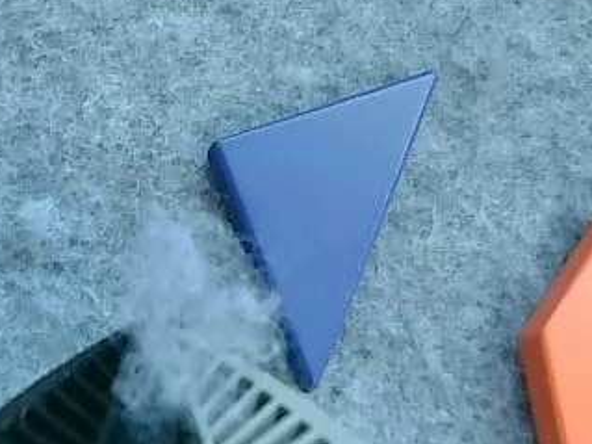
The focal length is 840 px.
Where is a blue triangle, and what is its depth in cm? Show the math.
Location: (307, 181)
Opposite edges: (212, 172), (375, 233)
Apparent size = √((375 − 212)² + (233 − 172)²) = 174 px
True size ≈ 3.0 cm
Depth = focal length × true size / apparent size = 840 × 3.0 / 174 = 14.5 cm
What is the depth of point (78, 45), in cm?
15.4
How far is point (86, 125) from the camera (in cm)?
15.1
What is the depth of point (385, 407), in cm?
14.7
